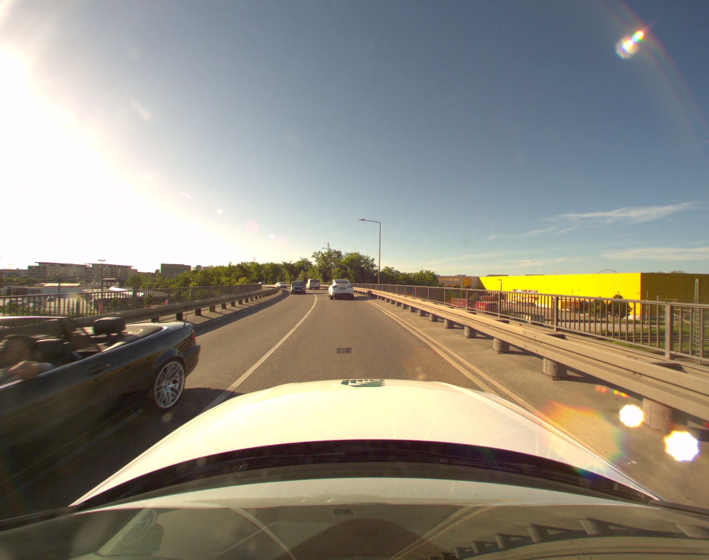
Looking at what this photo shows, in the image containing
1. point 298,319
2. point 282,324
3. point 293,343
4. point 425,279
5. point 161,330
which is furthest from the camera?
point 425,279

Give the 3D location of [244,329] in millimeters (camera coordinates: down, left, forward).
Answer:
(1654, 3808, 8754)

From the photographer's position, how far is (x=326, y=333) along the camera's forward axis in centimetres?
765

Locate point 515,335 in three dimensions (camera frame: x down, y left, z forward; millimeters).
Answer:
(910, -2515, 4280)

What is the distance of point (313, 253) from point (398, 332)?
218ft

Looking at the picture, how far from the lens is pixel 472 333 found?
640 centimetres

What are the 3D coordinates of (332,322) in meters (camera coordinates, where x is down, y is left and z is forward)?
(1.57, 0.97, 9.55)

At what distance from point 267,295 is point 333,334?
1990cm

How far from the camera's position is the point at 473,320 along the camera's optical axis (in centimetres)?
576

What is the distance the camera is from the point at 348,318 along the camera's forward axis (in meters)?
10.6

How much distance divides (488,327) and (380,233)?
27.9 meters

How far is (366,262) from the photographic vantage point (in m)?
62.3

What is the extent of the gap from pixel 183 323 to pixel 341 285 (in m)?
16.4

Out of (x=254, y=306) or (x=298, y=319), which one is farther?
(x=254, y=306)

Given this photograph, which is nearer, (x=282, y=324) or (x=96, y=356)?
(x=96, y=356)

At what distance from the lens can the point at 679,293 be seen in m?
76.0

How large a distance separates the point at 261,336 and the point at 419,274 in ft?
204

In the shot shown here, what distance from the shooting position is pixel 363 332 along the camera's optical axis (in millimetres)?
7687

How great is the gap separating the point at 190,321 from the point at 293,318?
6.73 m

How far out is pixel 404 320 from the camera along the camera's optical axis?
960 centimetres

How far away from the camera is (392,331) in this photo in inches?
304

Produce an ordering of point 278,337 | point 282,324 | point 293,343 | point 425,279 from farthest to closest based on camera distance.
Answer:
point 425,279
point 282,324
point 278,337
point 293,343

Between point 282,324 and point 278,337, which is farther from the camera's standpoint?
point 282,324
